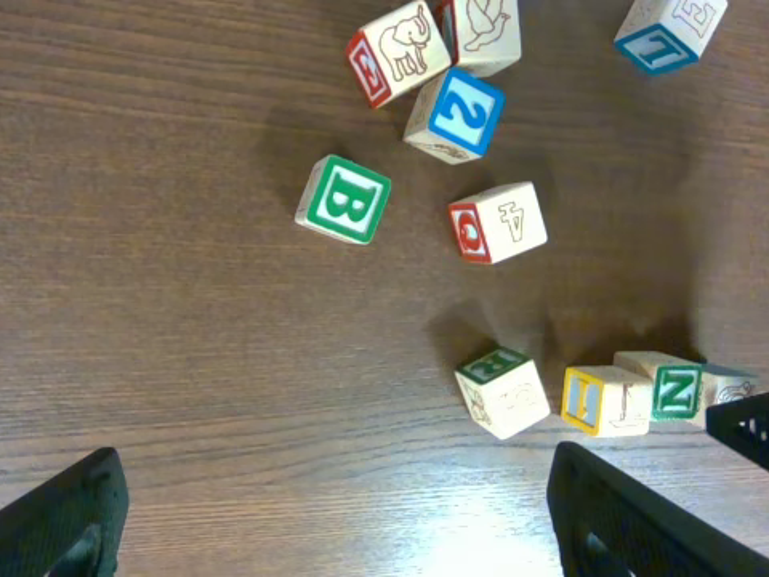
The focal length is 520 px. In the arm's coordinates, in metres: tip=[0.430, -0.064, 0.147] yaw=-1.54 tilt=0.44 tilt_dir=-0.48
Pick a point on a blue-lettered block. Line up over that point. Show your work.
Blue-lettered block: pixel (668, 26)
Spot straight below the gripper: (265, 334)
Error right in the image ≈ 0.187 m
Error up in the image ≈ 0.147 m
Image right, in the arm's axes = (cos(yaw), sin(yaw)) = (cos(-1.54), sin(-1.54)) = (0.031, -1.000)
Image up, in the arm's axes = (-sin(yaw), cos(yaw)) = (1.000, 0.031)
Move = error right × image right + error up × image up = 0.187 × (0.031, -1.000) + 0.147 × (1.000, 0.031) = (0.153, -0.182) m
Target = tip + move = (0.430, -0.064) + (0.153, -0.182) = (0.583, -0.246) m
Distance to move = √(0.153² + (-0.182)²) = 0.238 m
Lined up to begin with (within 0.02 m)? 0.238 ≥ 0.02, so no
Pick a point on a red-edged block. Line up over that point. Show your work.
Red-edged block: pixel (465, 221)
Spot straight below the gripper: (265, 334)
Error right in the image ≈ 0.092 m
Error up in the image ≈ 0.054 m
Image right, in the arm's axes = (cos(yaw), sin(yaw)) = (cos(-1.54), sin(-1.54)) = (0.031, -1.000)
Image up, in the arm's axes = (-sin(yaw), cos(yaw)) = (1.000, 0.031)
Move = error right × image right + error up × image up = 0.092 × (0.031, -1.000) + 0.054 × (1.000, 0.031) = (0.057, -0.090) m
Target = tip + move = (0.430, -0.064) + (0.057, -0.090) = (0.487, -0.154) m
Distance to move = √(0.057² + (-0.090)²) = 0.107 m
Lined up to begin with (within 0.02 m)? 0.107 ≥ 0.02, so no
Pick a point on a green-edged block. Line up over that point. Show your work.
Green-edged block: pixel (505, 359)
Spot straight below the gripper: (265, 334)
Error right in the image ≈ 0.117 m
Error up in the image ≈ -0.014 m
Image right, in the arm's axes = (cos(yaw), sin(yaw)) = (cos(-1.54), sin(-1.54)) = (0.031, -1.000)
Image up, in the arm's axes = (-sin(yaw), cos(yaw)) = (1.000, 0.031)
Move = error right × image right + error up × image up = 0.117 × (0.031, -1.000) + (-0.014) × (1.000, 0.031) = (-0.010, -0.117) m
Target = tip + move = (0.430, -0.064) + (-0.010, -0.117) = (0.420, -0.181) m
Distance to move = √((-0.010)² + (-0.117)²) = 0.117 m
Lined up to begin with (within 0.02 m)? 0.117 ≥ 0.02, so no
